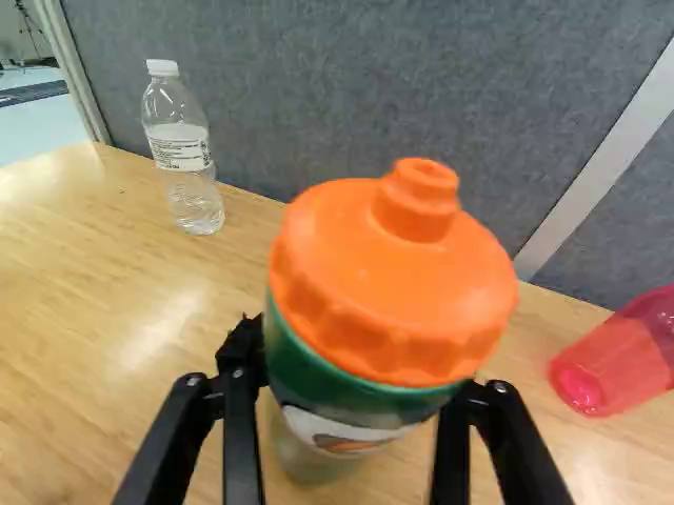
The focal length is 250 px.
point (536,376) z-depth:
10 in.
lens-to-point (165,337) distance:
10 in.
3D distance between point (165,337) and point (358,487):
9 in.
point (471,77) camera depth:
11 in.
shallower of point (65,277) and point (358,487):
Point (358,487).
